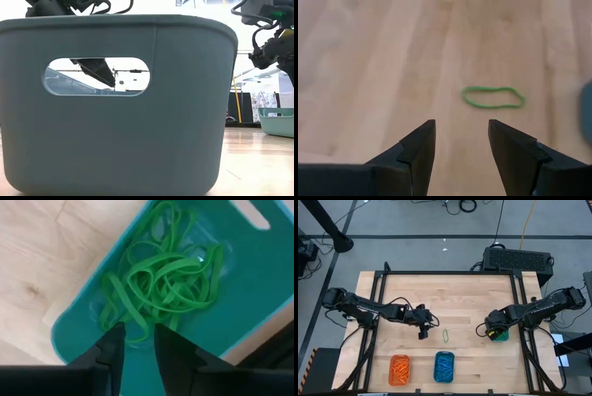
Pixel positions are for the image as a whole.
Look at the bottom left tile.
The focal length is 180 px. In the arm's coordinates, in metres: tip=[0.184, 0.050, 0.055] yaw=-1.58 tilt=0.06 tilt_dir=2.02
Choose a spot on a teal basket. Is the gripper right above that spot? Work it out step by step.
Teal basket: pixel (254, 271)
Where the gripper would land: (139, 301)
Offset right in the picture ≈ 0.084 m
Offset up in the picture ≈ 0.029 m
Picture right, in the arm's axes = (cos(yaw), sin(yaw)) = (cos(-1.58), sin(-1.58)) = (-0.009, -1.000)
Picture up, in the arm's axes = (-sin(yaw), cos(yaw)) = (1.000, -0.009)
Move = offset right * picture right + offset up * picture up = 0.084 * (-0.009, -1.000) + 0.029 * (1.000, -0.009) = (0.028, -0.084) m
Goal = tip + move = (0.184, 0.050) + (0.028, -0.084) = (0.212, -0.034) m
Length of the move = sqrt(0.028^2 + (-0.084)^2) = 0.089 m
Lined up (within 0.02 m)? 0.089 >= 0.02, so no
